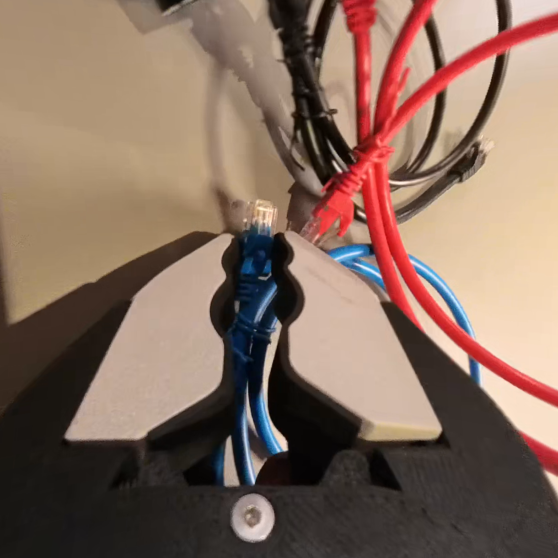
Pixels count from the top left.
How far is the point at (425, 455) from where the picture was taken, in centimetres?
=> Roughly 6.4 centimetres.
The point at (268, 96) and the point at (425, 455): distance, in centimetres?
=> Somewhere around 15.0 centimetres.
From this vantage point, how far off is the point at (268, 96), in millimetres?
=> About 161 millimetres.
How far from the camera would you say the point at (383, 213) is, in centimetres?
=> About 14.5 centimetres.
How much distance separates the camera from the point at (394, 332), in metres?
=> Around 0.087 metres.
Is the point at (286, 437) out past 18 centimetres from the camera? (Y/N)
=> N
